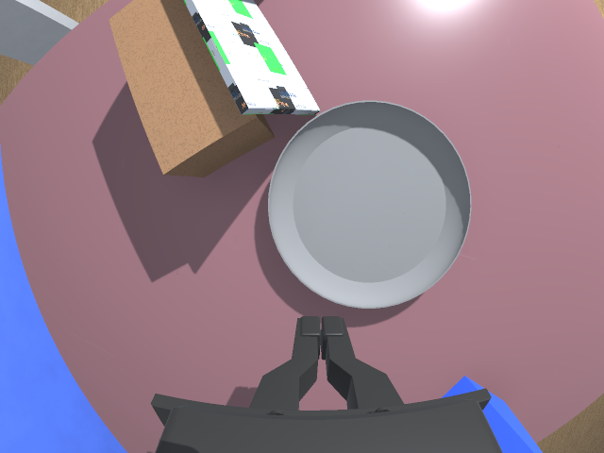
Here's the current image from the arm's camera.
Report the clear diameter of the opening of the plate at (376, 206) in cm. 14 centimetres
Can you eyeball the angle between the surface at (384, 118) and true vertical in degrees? 60°
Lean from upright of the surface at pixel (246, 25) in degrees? 28°
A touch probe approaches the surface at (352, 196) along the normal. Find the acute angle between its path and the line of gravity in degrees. 0°
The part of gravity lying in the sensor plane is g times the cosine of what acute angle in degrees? 81°
